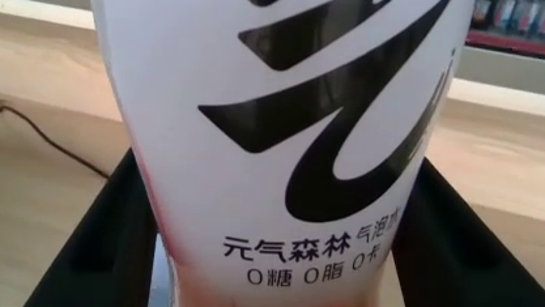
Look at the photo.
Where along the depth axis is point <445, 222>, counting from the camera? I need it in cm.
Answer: Approx. 9.6 centimeters.
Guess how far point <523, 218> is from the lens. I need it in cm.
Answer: Approx. 46.5 centimeters.
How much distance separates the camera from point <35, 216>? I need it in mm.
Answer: Approx. 354 millimeters.
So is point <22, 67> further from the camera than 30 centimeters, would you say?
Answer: Yes.
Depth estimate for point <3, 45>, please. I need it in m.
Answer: Approx. 0.517 meters.
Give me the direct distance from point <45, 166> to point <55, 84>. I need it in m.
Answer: Approx. 0.156 meters.
